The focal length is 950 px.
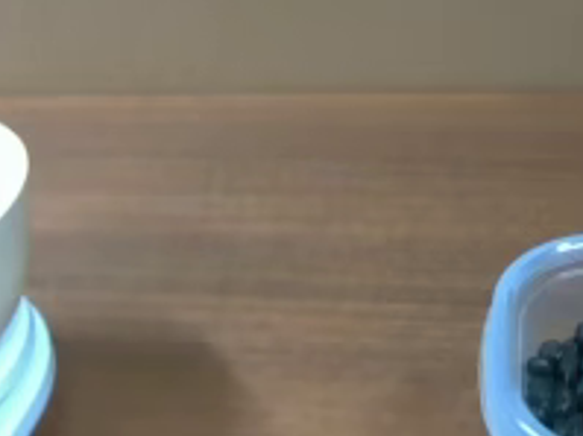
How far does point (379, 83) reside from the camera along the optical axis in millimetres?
633

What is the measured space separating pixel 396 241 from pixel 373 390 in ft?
0.352

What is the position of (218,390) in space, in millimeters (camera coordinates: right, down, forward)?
(-28, 69, 396)

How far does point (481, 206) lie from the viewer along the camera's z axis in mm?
494

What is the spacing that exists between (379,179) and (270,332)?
0.448ft

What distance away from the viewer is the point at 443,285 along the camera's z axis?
438mm

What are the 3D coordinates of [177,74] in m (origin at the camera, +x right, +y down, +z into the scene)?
(-0.077, -0.100, 0.662)

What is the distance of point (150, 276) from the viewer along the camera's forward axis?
0.474m

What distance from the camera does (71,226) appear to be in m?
0.521

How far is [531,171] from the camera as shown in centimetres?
51.9

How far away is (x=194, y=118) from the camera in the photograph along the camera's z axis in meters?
0.624

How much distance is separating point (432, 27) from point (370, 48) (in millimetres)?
44

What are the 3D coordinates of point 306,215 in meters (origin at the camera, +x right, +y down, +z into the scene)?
(0.009, -0.002, 0.506)

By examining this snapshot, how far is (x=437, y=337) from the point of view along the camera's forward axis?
0.408m

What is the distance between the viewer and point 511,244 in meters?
0.459

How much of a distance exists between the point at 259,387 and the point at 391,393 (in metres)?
0.054
